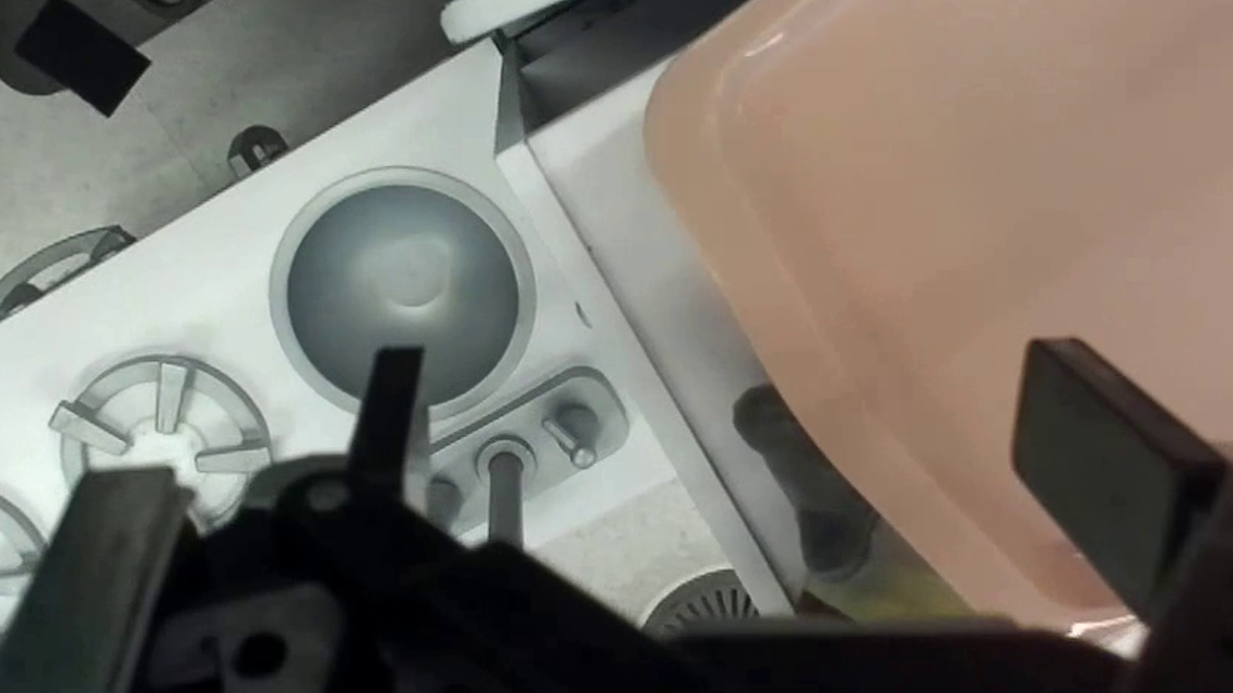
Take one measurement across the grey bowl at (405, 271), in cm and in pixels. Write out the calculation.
Actual span ~ 16.0 cm
Edges: (274, 276), (533, 305)
Apparent span = sqrt((533 - 274)**2 + (305 - 276)**2) = 261 px
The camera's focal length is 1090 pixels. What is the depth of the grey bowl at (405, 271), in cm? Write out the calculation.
Distance = focal length * actual span / apparent span = 1090 * 16.0 / 261 = 66.8 cm
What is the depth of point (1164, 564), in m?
0.130
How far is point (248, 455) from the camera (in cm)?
67.4
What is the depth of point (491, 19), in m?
0.241
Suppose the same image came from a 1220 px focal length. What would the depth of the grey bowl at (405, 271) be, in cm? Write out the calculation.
Distance = focal length * actual span / apparent span = 1220 * 16.0 / 261 = 74.8 cm
